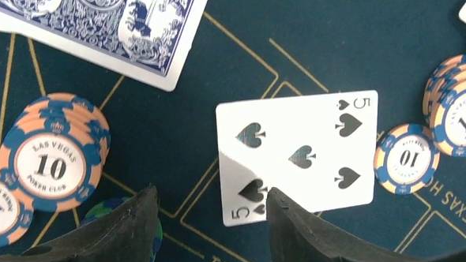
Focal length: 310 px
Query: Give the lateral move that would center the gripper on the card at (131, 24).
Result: Left 3.5 centimetres
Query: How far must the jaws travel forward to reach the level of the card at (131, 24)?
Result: 4.9 centimetres
